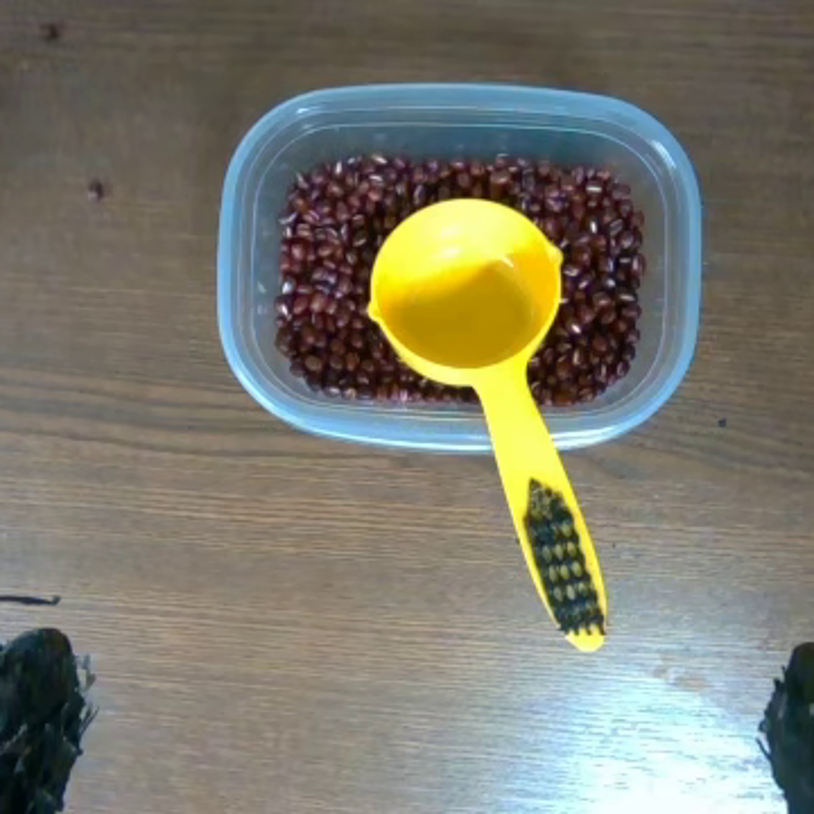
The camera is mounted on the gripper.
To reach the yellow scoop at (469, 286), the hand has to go right.
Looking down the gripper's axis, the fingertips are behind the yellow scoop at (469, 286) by 18.2 cm.
